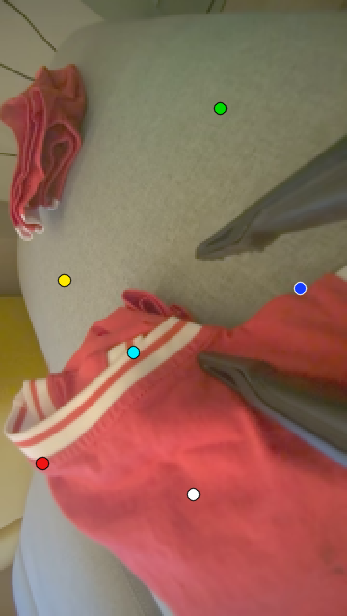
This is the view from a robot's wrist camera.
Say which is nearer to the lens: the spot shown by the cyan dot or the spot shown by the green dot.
spot shown by the cyan dot
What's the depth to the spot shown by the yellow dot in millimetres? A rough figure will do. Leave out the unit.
284
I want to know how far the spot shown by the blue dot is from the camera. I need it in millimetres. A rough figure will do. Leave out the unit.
110
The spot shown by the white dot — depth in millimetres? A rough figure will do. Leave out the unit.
80
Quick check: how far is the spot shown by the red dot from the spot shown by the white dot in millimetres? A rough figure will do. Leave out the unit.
68
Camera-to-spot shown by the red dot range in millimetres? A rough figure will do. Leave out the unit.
99
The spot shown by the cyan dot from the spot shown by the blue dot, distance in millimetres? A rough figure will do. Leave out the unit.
82
